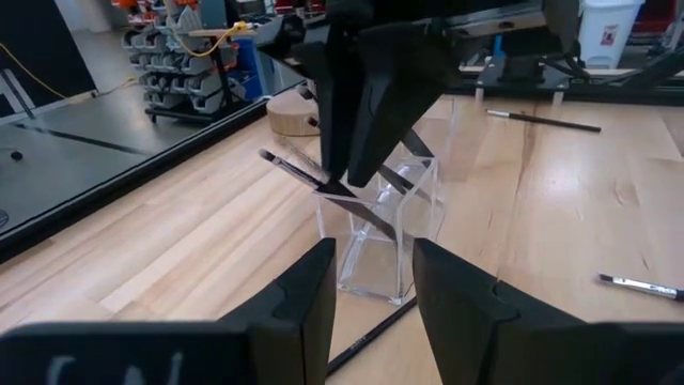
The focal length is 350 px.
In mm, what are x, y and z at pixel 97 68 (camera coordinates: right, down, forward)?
(-3055, -1563, 4236)

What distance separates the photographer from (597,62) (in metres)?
3.057

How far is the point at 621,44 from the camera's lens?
291.9 centimetres

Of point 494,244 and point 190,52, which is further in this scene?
point 190,52

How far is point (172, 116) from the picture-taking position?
3087 mm

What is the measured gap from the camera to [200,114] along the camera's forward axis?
2.936 meters

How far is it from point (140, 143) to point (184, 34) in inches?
38.73

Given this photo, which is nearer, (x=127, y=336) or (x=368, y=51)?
(x=127, y=336)

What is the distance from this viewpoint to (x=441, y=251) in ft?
0.304

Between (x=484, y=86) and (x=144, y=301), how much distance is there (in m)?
0.509

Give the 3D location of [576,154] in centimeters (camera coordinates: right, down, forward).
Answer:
(24.7, -4.4, 36.6)

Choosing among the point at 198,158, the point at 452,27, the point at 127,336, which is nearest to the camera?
the point at 127,336

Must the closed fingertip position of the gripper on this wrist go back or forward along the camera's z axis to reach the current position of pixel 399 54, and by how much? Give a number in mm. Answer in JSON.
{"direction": "forward", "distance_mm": 51}

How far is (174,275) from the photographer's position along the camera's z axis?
0.271 metres

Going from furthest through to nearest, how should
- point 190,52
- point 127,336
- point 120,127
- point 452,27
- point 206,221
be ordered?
point 120,127
point 190,52
point 206,221
point 452,27
point 127,336

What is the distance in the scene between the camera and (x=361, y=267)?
0.258 m

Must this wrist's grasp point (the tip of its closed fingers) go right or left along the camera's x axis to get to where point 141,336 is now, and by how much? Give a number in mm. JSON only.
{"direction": "left", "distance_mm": 31}

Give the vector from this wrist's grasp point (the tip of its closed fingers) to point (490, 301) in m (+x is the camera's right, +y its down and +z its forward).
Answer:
(0.018, 0.001, -0.043)

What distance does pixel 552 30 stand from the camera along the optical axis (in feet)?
0.454

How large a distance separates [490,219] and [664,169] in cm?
19.2

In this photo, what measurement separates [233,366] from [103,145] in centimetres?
355.4

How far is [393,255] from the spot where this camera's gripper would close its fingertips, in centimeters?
16.1

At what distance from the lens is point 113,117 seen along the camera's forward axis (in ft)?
11.585

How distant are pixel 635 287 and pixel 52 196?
2917 millimetres

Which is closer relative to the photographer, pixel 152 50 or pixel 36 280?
pixel 36 280

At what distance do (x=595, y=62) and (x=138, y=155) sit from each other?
13.010 feet

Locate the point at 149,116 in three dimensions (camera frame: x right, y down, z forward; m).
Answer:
(-1.926, -0.781, 3.383)
